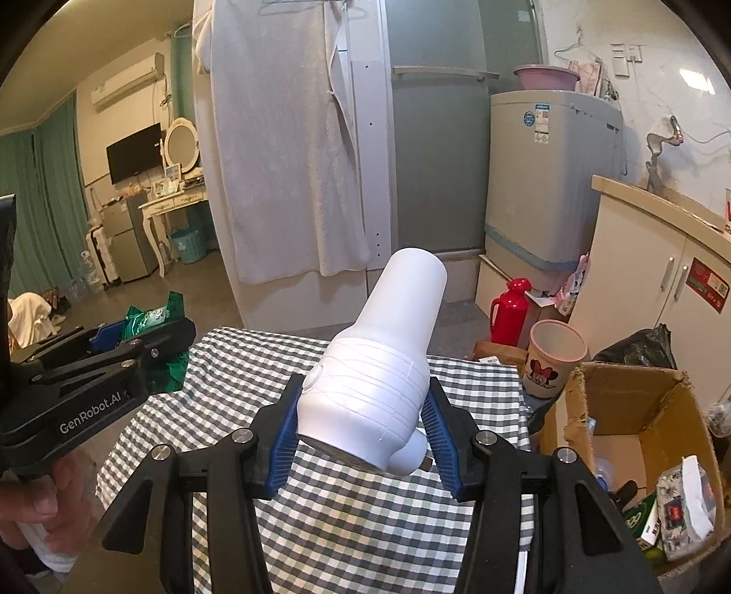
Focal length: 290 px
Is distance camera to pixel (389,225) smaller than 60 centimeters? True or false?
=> false
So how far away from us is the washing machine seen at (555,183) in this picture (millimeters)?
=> 747 millimeters
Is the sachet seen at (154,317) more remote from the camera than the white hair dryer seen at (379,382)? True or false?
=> true
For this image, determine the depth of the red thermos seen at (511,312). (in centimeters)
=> 95.3 centimeters
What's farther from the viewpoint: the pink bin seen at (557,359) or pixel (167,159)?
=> pixel (167,159)
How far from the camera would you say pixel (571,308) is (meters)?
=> 0.886 meters
